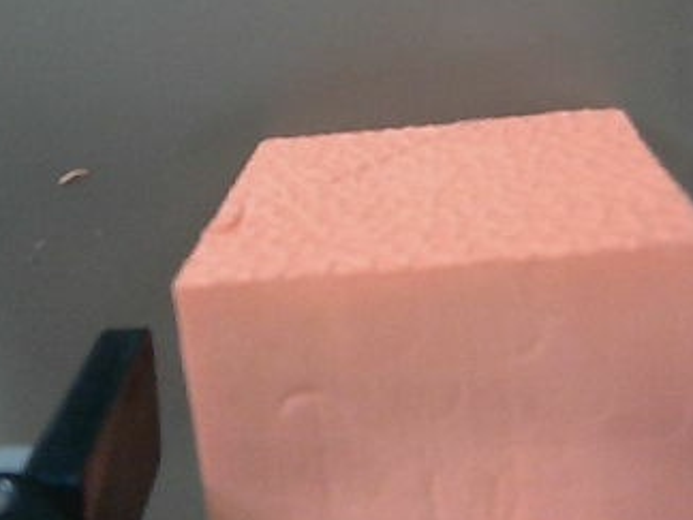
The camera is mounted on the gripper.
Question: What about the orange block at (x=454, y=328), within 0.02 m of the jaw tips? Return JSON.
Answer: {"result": false}

